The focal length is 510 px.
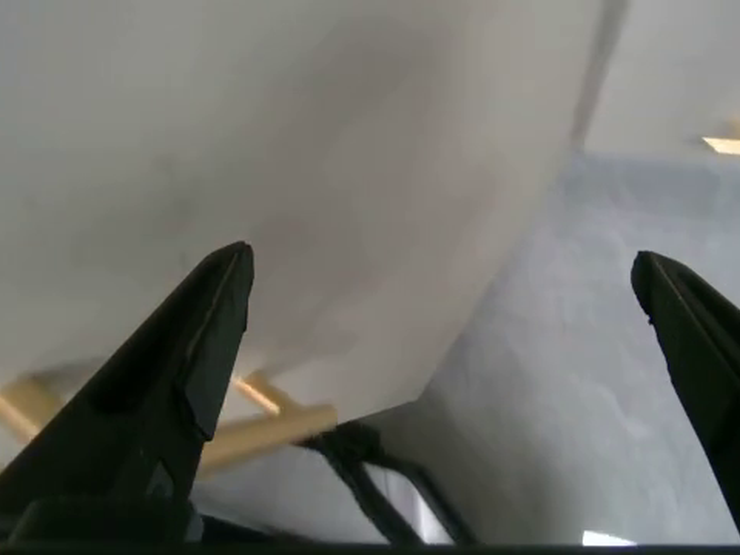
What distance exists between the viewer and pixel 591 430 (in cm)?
68.9

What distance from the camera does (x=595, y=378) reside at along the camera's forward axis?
2.296 ft

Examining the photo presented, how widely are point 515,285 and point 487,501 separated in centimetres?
31.8

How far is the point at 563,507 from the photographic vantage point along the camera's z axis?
0.68 metres

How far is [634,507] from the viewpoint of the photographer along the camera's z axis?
653mm

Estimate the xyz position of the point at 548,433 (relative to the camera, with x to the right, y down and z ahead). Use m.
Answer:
(0.255, 0.224, 0.706)

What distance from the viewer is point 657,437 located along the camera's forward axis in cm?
66.0

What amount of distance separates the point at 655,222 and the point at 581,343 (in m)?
0.21

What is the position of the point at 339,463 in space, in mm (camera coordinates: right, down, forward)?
(-32, 203, 557)

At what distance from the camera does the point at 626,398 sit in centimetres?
68.2

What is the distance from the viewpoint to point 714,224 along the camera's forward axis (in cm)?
68.9

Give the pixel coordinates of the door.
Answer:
(304, 171)

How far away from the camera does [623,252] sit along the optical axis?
2.373 ft

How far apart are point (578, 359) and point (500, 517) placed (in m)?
0.25

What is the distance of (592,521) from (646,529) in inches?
2.68
